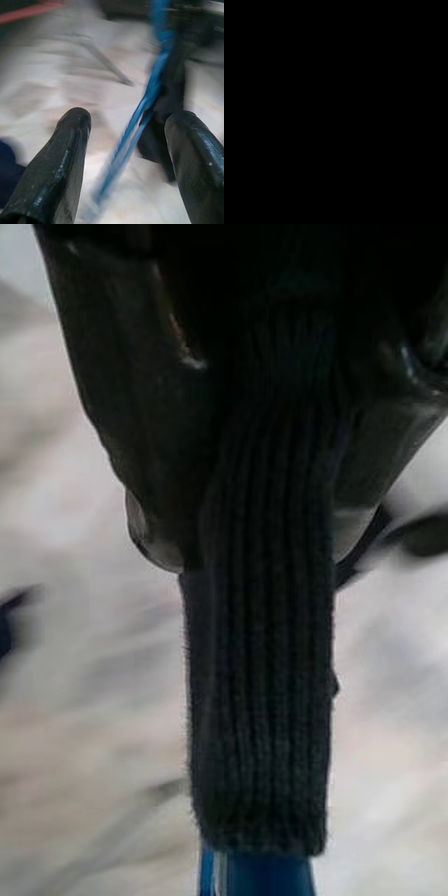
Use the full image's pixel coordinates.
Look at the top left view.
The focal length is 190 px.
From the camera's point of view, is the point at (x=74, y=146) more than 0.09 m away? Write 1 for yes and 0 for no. 0
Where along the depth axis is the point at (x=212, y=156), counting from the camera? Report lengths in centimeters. Around 6.2 cm.
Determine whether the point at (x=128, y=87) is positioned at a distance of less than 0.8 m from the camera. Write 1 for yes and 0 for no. 0
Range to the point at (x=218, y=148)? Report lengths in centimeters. Around 6.4 cm.
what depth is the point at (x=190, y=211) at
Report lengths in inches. Around 2.7 in.
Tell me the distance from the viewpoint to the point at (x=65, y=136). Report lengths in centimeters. Around 6.8 cm.
